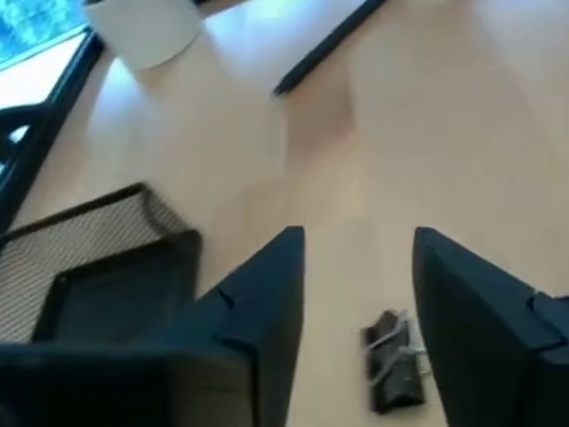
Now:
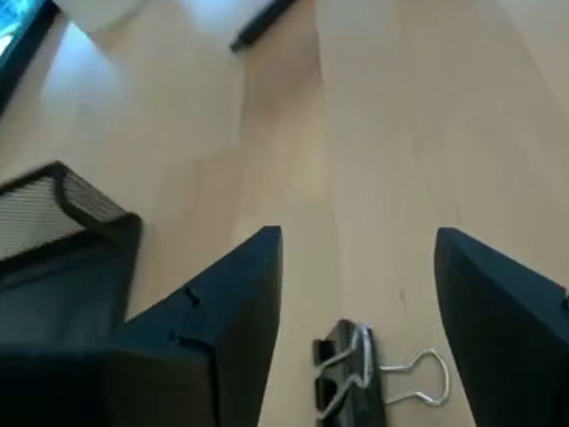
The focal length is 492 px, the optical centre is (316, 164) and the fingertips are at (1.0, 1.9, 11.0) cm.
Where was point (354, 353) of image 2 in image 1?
[398, 336]
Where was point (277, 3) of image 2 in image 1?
[313, 55]
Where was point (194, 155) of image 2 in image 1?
[245, 182]
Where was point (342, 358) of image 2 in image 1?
[385, 340]
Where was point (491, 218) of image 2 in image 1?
[500, 236]
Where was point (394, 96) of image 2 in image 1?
[419, 137]
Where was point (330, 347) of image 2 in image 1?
[376, 333]
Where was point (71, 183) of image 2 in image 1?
[156, 201]
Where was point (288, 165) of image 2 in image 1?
[329, 192]
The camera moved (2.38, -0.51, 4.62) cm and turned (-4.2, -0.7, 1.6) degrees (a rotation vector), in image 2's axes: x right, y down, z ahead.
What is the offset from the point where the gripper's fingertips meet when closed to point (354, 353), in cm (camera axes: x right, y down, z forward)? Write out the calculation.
In image 1: (398, 336)
Lens distortion: small
Without the rotation = (398, 336) rotated by (4.2, 0.7, -1.6) degrees = (406, 294)
Disparity in y = 294 − 353 = -59 px
Pixels from centre = 294 − 164 = 130 px
Depth = (focal length × move down − pixels from centre × move ahead) ÷ disparity = (492 × (-0.51) − 130 × 4.62) ÷ (-59) = (-250.92 − 600.6) ÷ (-59) = -851.52 ÷ (-59) = 14.4 cm
Right of the camera = (x − centre x) × depth ÷ focal length = (354 − 316) × 14.4 ÷ 492 = 1.1 cm
Down from the camera = (y − centre y) × depth ÷ focal length = (353 − 164) × 14.4 ÷ 492 = 5.5 cm
From the fingertips = (right, down, depth) − fingertips = (1.1, 5.5, 14.4) − (1.0, 1.9, 11.0) = (0.1, 3.6, 3.4) cm
Between the fingers? no
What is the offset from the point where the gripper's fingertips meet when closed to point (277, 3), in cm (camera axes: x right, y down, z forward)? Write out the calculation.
In image 1: (313, 55)
Lens distortion: small
Without the rotation = (313, 55) rotated by (4.2, 0.7, -1.6) degrees = (315, 17)
Disparity in x = 315 − 277 = 38 px
Pixels from centre = 315 − 316 = -1 px
Depth = (focal length × move right − pixels from centre × move ahead) ÷ disparity = (492 × 2.38 − (-1) × 4.62) ÷ 38 = (1170.96 − (-4.62)) ÷ 38 = 1175.58 ÷ 38 = 30.9 cm
Right of the camera = (x − centre x) × depth ÷ focal length = (277 − 316) × 30.9 ÷ 492 = -2.4 cm
Down from the camera = (y − centre y) × depth ÷ focal length = (3 − 164) × 30.9 ÷ 492 = -10.1 cm
From the fingertips = (right, down, depth) − fingertips = (-2.4, -10.1, 30.9) − (1.0, 1.9, 11.0) = (-3.4, -12.0, 19.9) cm
Between the fingers? no
